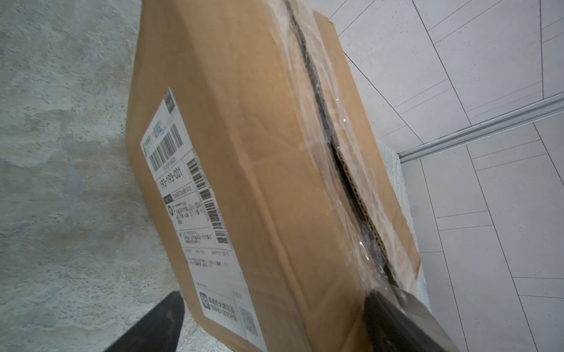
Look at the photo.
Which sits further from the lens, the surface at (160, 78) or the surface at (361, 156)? The surface at (361, 156) is more distant.
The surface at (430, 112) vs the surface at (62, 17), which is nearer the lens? The surface at (62, 17).
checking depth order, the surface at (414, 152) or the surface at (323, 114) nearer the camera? I'd say the surface at (323, 114).
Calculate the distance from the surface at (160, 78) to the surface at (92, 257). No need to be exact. About 14 centimeters apart.
